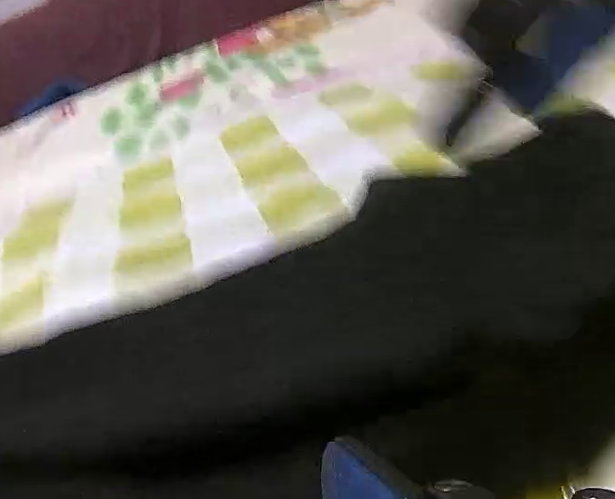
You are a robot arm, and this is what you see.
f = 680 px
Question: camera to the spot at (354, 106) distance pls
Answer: The spot at (354, 106) sits about 65.3 centimeters away.

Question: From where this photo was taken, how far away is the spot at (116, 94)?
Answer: Looks like 123.2 centimeters.

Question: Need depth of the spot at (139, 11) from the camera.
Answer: Around 221.3 centimeters.

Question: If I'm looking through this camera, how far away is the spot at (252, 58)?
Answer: Maybe 103.4 centimeters.

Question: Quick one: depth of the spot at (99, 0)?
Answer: Roughly 219.4 centimeters.

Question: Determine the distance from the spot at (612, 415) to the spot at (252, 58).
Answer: ~91.3 centimeters

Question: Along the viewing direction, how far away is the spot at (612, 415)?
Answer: The depth is 21.1 centimeters.

